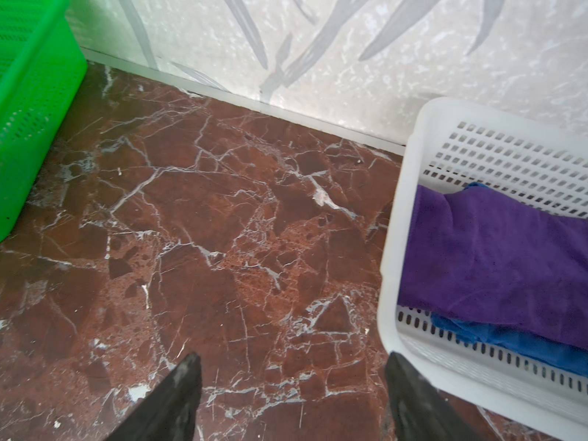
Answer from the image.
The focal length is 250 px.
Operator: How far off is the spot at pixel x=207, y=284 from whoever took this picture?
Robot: 0.297 m
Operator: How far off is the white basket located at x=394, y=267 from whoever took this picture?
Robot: 0.208 m
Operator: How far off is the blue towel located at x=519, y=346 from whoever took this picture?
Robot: 0.269 m
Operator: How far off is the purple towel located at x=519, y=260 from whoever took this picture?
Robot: 0.280 m
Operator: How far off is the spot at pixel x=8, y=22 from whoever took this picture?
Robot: 0.365 m
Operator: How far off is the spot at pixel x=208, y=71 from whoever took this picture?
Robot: 0.402 m
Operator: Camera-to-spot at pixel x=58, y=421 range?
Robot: 0.243 m
